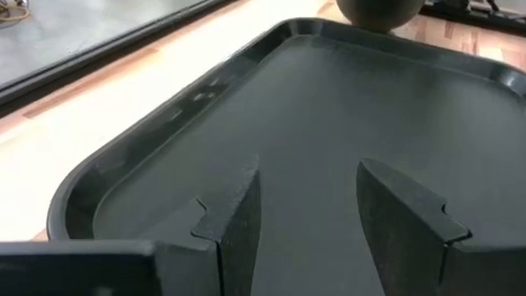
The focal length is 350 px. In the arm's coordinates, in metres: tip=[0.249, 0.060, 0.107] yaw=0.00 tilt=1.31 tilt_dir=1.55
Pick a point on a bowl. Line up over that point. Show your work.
Bowl: pixel (381, 8)
Where the gripper would land: below the picture
Gap right in the picture ≈ 0.134 m
Gap up in the picture ≈ 0.385 m
Picture right, in the arm's axes = (cos(yaw), sin(yaw)) = (cos(0.00), sin(0.00)) = (1.000, 0.000)
Picture up, in the arm's axes = (-sin(yaw), cos(yaw)) = (0.000, 1.000)
Move = gap right × picture right + gap up × picture up = 0.134 × (1.000, 0.000) + 0.385 × (0.000, 1.000) = (0.134, 0.385) m
Target = tip + move = (0.249, 0.060) + (0.134, 0.385) = (0.383, 0.445) m
Distance to move = √(0.134² + 0.385²) = 0.408 m
Lined up before the move (within 0.02 m)? 0.408 ≥ 0.02, so no
